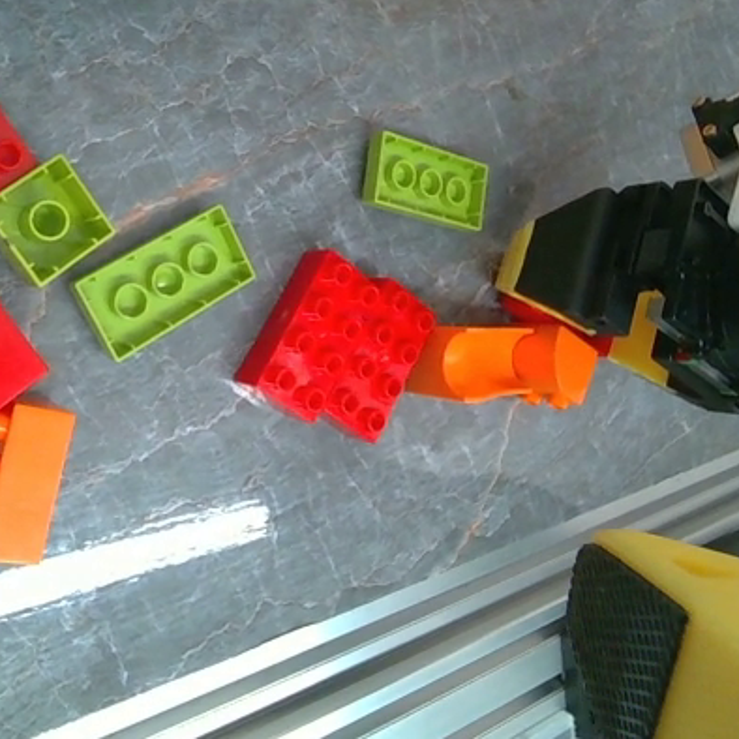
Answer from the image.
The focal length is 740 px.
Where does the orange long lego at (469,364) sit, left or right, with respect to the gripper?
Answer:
Right.
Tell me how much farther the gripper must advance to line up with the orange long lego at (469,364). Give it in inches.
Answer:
~8.3 in.
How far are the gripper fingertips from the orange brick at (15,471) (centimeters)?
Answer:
~15.1 cm.
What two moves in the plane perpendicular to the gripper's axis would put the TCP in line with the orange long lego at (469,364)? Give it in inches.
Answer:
3.4 in right and 3.9 in down.
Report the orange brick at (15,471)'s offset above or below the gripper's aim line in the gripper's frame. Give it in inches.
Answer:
2.9 in down.
